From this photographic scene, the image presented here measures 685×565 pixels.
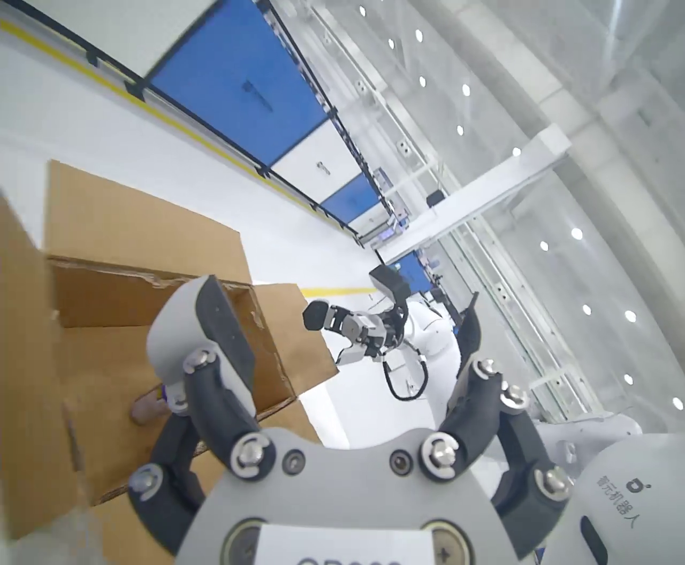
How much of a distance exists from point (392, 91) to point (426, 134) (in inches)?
54.75

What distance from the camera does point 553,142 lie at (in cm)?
428.3

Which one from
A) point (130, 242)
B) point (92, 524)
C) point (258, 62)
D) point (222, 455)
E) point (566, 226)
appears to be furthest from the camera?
point (566, 226)

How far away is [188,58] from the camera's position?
1658 millimetres

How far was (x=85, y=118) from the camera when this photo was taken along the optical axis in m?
1.226

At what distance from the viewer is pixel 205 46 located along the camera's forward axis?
1.641 m

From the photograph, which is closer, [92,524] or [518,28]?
[92,524]

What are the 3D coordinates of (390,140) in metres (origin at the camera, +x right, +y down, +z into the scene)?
(1.016, -3.417, 6.062)

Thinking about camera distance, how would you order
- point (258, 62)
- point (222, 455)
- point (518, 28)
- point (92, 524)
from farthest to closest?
1. point (518, 28)
2. point (258, 62)
3. point (92, 524)
4. point (222, 455)

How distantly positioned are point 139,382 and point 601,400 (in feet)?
27.353

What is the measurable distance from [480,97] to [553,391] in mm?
6774

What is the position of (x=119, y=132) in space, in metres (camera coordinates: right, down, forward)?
(-1.333, -0.873, 1.394)

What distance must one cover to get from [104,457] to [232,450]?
416mm

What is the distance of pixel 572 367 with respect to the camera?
18.545 ft

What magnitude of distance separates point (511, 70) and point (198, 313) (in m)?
6.548

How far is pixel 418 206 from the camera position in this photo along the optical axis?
19.767 ft

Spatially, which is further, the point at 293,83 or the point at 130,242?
the point at 293,83

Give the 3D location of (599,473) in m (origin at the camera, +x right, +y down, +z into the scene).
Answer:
(0.314, 0.239, 0.284)

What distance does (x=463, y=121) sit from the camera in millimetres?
5658

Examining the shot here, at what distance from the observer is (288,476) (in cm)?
5.4

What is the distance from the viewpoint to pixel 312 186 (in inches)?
138.59

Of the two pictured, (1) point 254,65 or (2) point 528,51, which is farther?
(2) point 528,51

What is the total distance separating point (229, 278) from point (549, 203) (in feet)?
22.789
